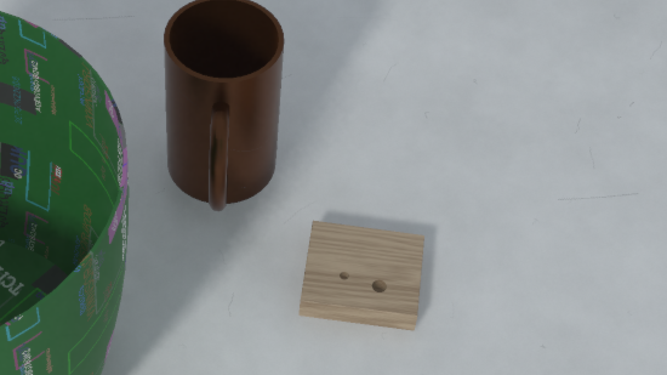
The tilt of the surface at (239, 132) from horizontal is 90°.
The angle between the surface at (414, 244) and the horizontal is 0°.
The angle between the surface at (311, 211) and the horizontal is 0°.
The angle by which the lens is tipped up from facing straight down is 38°.
